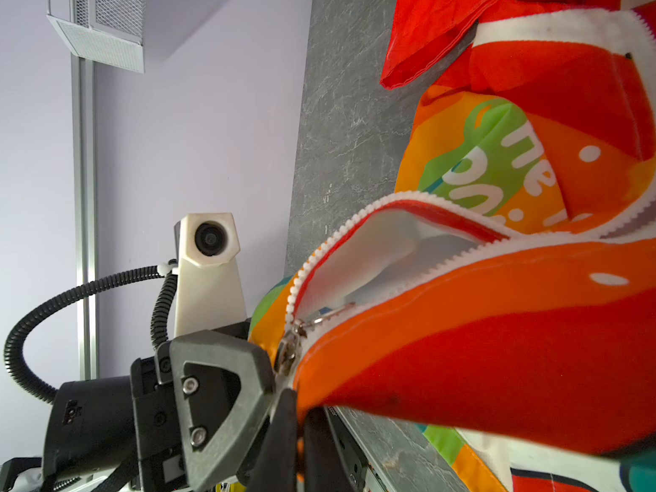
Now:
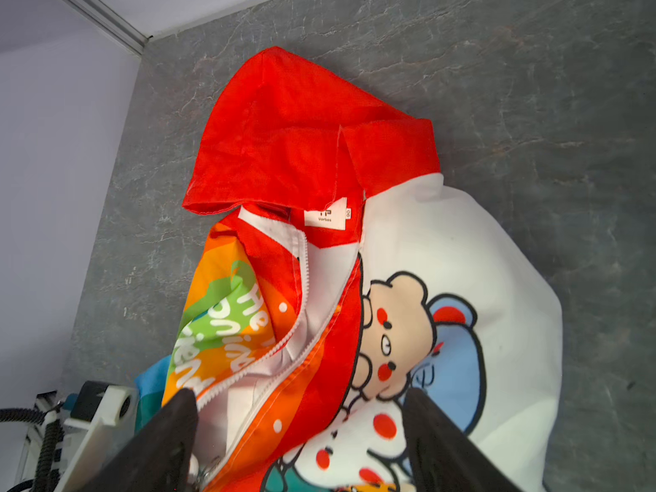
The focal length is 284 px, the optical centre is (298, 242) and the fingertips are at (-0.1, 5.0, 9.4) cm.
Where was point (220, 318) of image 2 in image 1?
[466, 184]
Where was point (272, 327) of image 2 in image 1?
[562, 195]
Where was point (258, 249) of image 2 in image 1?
[520, 73]
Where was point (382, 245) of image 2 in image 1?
out of view
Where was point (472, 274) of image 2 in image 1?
out of view
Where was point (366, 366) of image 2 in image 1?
out of view
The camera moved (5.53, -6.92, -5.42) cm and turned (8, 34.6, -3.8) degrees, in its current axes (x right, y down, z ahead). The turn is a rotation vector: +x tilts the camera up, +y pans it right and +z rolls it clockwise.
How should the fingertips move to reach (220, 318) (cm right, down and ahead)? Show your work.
Same point in image 1: (466, 184)
Lens distortion: small
Without the rotation = (466, 184) rotated by (-8, -34.6, 3.8) degrees = (279, 235)
Shift in y = 235 - 318 = -83 px
Pixels from centre = 235 - 242 = -7 px
Depth = (focal length · move down - pixels from centre · move ahead) / shift = (284 · (-6.92) - (-7) · (-5.42)) / (-83) = (-1965.28 - 37.94) / (-83) = -2003.22 / (-83) = 24.1 cm
Right of the camera ≈ -6.7 cm
Down from the camera ≈ 6.1 cm
Offset = (right, down, depth) - fingertips = (-6.7, 6.1, 24.1) - (-0.1, 5.0, 9.4) = (-6.6, 1.1, 14.7) cm
Would the fingertips close on that exact spot? no
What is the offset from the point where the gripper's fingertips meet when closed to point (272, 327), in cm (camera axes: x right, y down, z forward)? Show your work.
Same point in image 1: (562, 195)
Lens distortion: small, but non-square pixels can throw off triangulation
Depth ≈ 25.9 cm
Right of the camera ≈ -2.3 cm
Down from the camera ≈ 7.3 cm
Offset = (right, down, depth) - fingertips = (-2.3, 7.3, 25.9) - (-0.1, 5.0, 9.4) = (-2.2, 2.3, 16.5) cm
Would the fingertips close on that exact spot? no
